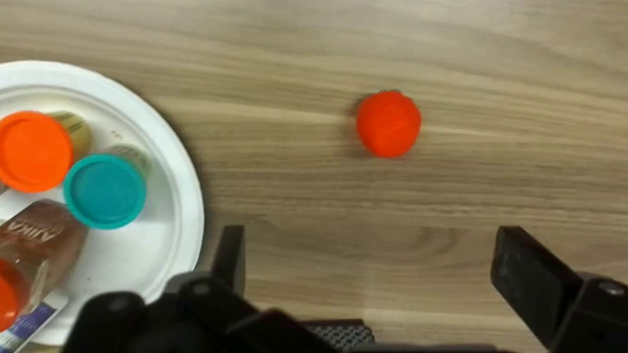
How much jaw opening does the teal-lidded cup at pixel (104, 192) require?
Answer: 0.050 m
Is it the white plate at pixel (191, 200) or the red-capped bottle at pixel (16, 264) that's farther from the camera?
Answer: the white plate
